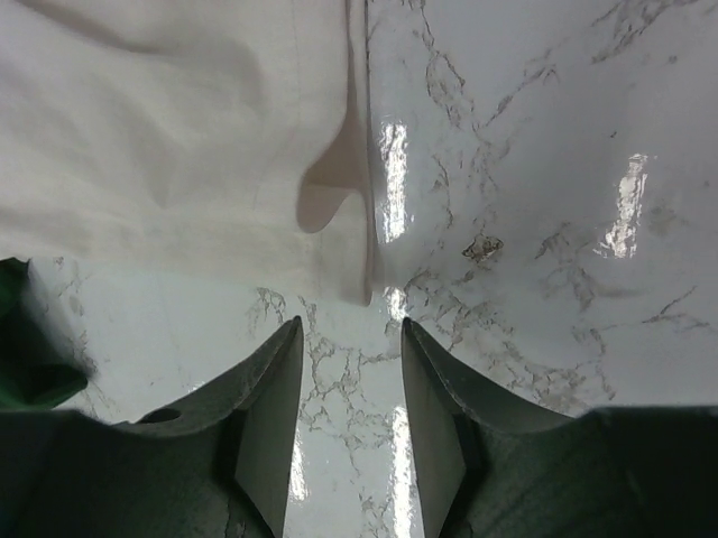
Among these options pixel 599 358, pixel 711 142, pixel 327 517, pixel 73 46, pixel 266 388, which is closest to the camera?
pixel 266 388

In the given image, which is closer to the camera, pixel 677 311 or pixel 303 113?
pixel 677 311

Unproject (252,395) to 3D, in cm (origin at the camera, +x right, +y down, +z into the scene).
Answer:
(-2.0, 2.4, 8.6)

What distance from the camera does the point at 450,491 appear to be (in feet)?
0.241

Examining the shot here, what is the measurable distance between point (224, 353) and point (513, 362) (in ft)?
0.455

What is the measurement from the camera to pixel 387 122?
0.147m

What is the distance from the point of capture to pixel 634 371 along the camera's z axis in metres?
0.139

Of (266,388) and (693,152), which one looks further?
(693,152)

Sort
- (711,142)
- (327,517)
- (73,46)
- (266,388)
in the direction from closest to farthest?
(266,388) < (711,142) < (73,46) < (327,517)

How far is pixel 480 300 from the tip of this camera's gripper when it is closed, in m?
0.046

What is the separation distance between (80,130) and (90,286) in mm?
103

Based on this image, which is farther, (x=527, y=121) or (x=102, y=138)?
(x=102, y=138)

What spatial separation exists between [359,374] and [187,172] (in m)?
0.110

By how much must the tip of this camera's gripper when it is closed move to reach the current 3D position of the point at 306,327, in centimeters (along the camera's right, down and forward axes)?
(-2.0, 0.5, 4.3)

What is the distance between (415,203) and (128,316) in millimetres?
183

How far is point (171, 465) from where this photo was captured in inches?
1.89

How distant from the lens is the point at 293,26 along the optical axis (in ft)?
0.490

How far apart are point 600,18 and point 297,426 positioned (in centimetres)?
19.9

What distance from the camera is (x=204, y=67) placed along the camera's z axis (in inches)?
6.67

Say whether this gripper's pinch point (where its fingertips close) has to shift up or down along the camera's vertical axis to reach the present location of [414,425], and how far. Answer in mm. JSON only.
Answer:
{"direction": "down", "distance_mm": 21}

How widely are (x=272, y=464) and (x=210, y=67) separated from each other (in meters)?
0.146

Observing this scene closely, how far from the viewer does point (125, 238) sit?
0.224 metres

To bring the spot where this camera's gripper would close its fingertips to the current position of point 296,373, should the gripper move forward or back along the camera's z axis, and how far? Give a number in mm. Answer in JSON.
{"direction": "back", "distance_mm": 18}

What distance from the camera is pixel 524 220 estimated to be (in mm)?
138

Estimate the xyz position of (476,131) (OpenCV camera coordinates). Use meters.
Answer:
(0.037, -0.043, 0.136)

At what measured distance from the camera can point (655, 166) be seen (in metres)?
0.119

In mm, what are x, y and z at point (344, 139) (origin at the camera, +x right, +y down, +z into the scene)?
(-4, -46, 154)
